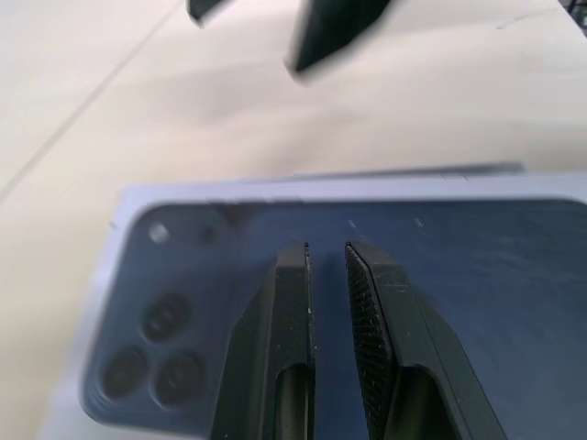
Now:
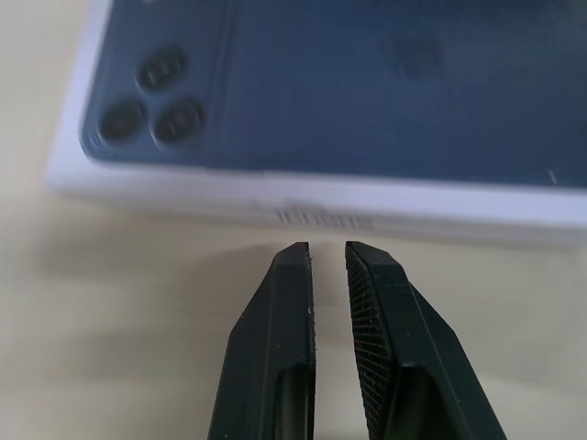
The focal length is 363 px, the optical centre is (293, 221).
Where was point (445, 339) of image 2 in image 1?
on the gripper
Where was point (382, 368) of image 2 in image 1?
on the gripper
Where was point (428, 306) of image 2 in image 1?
on the gripper
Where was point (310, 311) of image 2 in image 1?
on the gripper
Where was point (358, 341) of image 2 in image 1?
on the gripper
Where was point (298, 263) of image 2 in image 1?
on the gripper
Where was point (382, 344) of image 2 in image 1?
on the gripper
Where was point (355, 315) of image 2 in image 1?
on the gripper
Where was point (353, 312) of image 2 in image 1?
on the gripper
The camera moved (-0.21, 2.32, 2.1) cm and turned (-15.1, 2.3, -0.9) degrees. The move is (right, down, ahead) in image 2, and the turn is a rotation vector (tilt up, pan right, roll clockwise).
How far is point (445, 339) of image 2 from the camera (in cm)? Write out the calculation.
In image 1: it moves with the camera, so can't triangulate
Depth ≈ 6.3 cm
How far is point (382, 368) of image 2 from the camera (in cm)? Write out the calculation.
In image 1: it moves with the camera, so can't triangulate
Depth ≈ 6.2 cm
